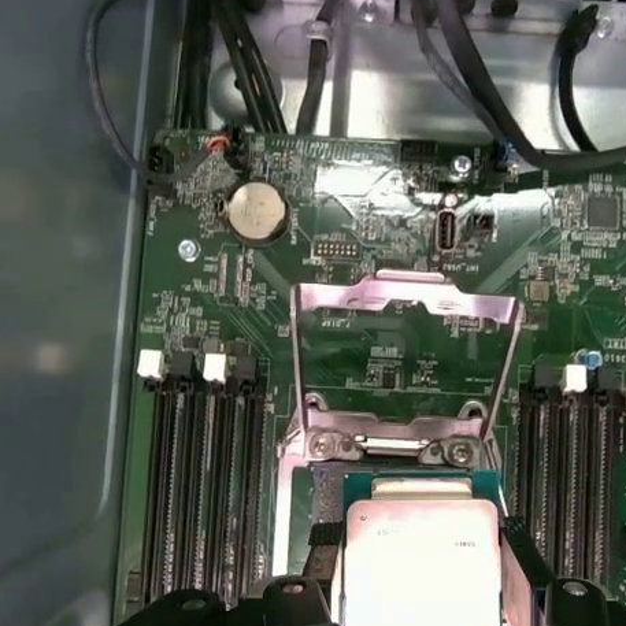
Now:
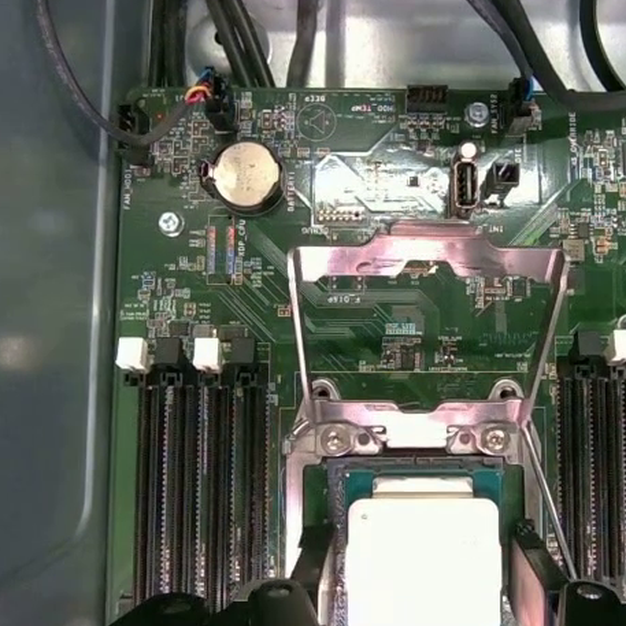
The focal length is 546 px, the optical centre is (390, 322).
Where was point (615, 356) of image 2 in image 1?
[566, 387]
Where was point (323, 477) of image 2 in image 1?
[310, 478]
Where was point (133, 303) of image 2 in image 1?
[152, 318]
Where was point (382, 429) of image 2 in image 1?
[364, 438]
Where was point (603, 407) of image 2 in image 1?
[557, 429]
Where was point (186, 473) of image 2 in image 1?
[192, 468]
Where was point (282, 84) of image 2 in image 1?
[292, 127]
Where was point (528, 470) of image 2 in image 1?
hidden
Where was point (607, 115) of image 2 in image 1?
[576, 172]
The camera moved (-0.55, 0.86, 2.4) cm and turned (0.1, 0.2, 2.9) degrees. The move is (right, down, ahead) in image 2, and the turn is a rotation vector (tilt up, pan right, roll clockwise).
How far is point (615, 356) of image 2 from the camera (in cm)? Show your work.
In image 1: (566, 387)
Lens distortion: small
With the camera's turn undone = (566, 387) rotated by (-0.1, -0.2, -2.9) degrees = (567, 379)
Parallax in x = 567 − 615 = -48 px
Pixels from centre = 567 − 390 = 177 px
Depth = (focal length × move right − pixels from centre × move ahead) / parallax = (546 × (-0.55) − 177 × 2.4) / (-48) = (-300.3 − 424.8) / (-48) = -725.1 / (-48) = 15.1 cm
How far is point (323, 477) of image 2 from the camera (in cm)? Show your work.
In image 1: (310, 478)
Lens distortion: small
With the camera's turn undone = (310, 478) rotated by (-0.1, -0.2, -2.9) degrees = (316, 483)
Parallax in x = 316 − 323 = -7 px, too small to triangulate
Depth by eye ≈ 15.9 cm
